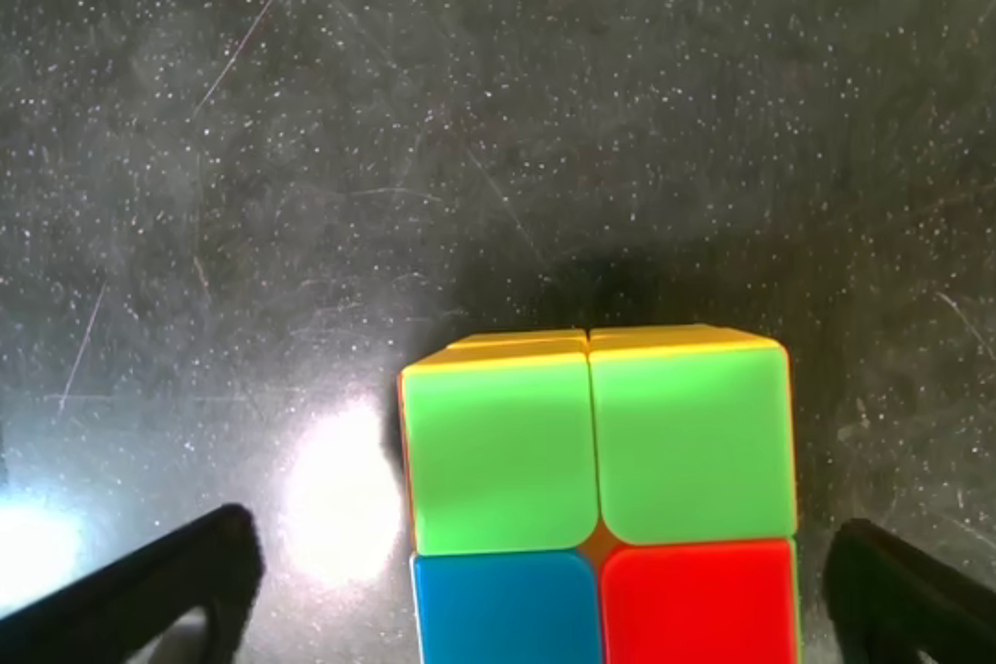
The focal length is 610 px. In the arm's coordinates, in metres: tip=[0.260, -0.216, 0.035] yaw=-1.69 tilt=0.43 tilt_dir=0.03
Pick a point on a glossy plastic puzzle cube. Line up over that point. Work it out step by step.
Glossy plastic puzzle cube: pixel (598, 489)
Going straight down, the gripper lands at: (544, 523)
Error right in the picture ~ 0.008 m
Error up in the picture ~ 0.012 m
Picture right, in the arm's axes = (cos(yaw), sin(yaw)) = (cos(-1.69), sin(-1.69)) = (-0.119, -0.993)
Picture up, in the arm's axes = (-sin(yaw), cos(yaw)) = (0.993, -0.119)
Move = error right * picture right + error up * picture up = 0.008 * (-0.119, -0.993) + 0.012 * (0.993, -0.119) = (0.011, -0.009) m
Goal = tip + move = (0.260, -0.216) + (0.011, -0.009) = (0.271, -0.225) m
Distance to move = sqrt(0.011**2 + (-0.009)**2) = 0.014 m
Already lined up (within 0.02 m)? 0.014 < 0.02, so yes
